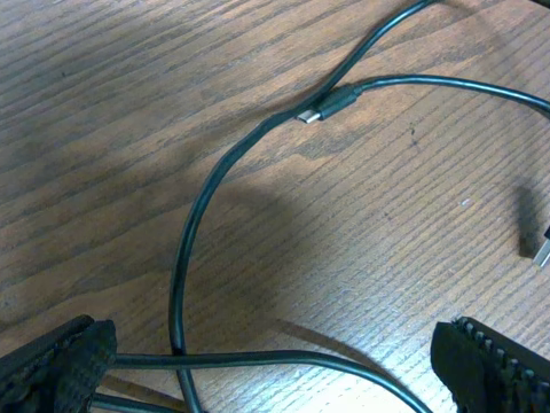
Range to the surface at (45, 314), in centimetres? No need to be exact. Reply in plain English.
By my estimate, the surface at (45, 314) is 15 cm from the camera.

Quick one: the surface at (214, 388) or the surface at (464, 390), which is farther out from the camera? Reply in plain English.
For the surface at (464, 390) versus the surface at (214, 388), the deeper object is the surface at (214, 388).

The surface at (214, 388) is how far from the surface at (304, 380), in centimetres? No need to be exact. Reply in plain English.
The distance from the surface at (304, 380) to the surface at (214, 388) is 4 cm.

